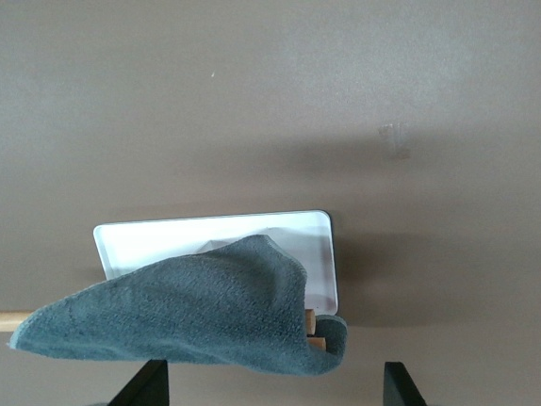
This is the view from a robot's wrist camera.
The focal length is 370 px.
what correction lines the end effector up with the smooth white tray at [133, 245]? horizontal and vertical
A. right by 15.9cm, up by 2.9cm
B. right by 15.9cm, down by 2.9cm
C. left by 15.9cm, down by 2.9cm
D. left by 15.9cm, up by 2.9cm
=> D
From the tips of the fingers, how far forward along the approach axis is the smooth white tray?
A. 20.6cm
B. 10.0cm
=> A
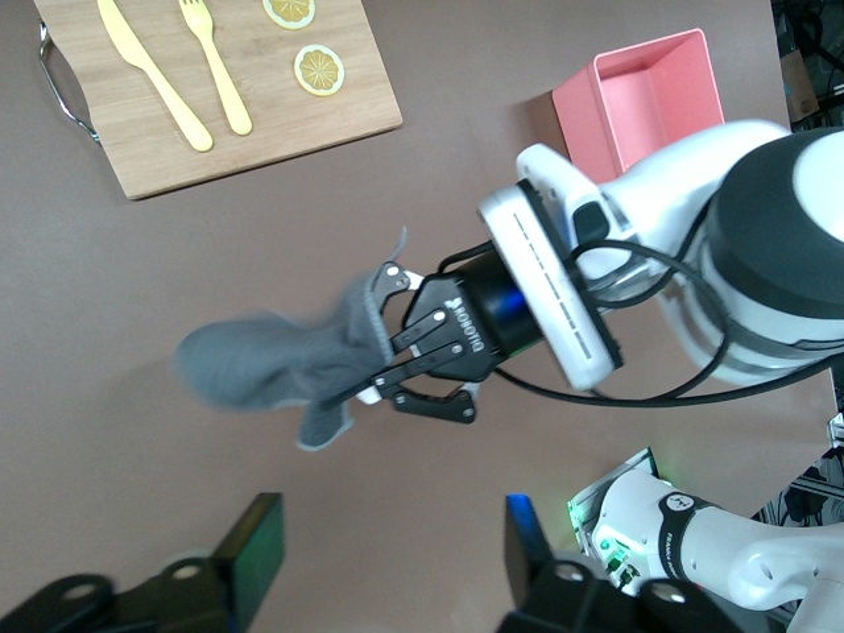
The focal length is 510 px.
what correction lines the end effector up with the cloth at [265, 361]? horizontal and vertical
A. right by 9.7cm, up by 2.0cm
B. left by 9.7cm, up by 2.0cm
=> B
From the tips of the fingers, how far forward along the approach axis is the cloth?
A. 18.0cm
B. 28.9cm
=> A
